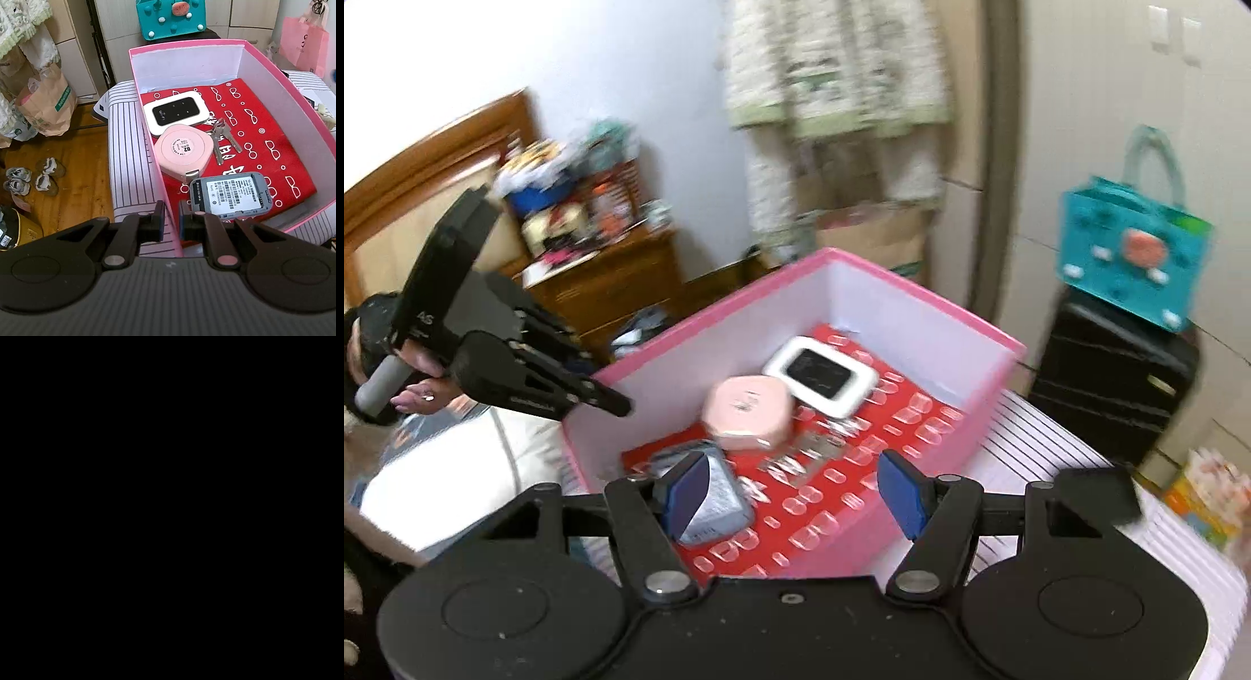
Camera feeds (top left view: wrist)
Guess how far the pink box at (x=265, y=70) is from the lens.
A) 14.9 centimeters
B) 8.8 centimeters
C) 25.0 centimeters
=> C) 25.0 centimeters
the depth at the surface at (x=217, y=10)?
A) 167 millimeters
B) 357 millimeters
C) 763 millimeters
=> C) 763 millimeters
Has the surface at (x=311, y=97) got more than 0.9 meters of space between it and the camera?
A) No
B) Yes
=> A) No
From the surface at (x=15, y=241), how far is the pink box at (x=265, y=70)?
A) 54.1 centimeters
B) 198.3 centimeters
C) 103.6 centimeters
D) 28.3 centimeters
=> C) 103.6 centimeters
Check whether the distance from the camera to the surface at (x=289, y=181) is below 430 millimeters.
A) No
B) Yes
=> B) Yes
